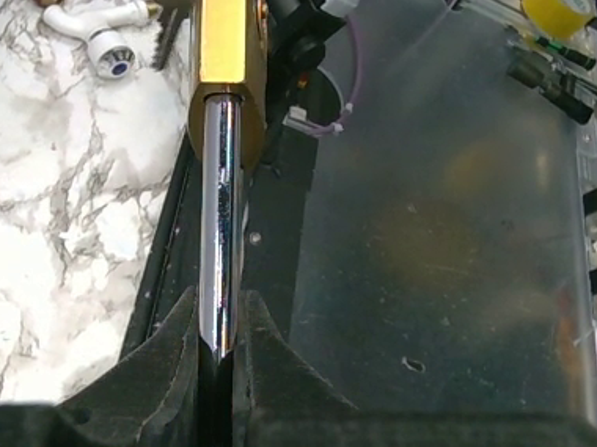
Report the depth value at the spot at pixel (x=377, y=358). The camera is 59.4 cm from the spot at pixel (x=377, y=358).
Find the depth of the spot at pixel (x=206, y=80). The camera is 10.9 cm from the spot at pixel (x=206, y=80).
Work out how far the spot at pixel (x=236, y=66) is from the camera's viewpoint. 11.1 cm.
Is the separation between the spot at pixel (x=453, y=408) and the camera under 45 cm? No.
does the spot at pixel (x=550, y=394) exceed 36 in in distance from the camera No.
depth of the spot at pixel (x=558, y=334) Close to 71.6 cm.
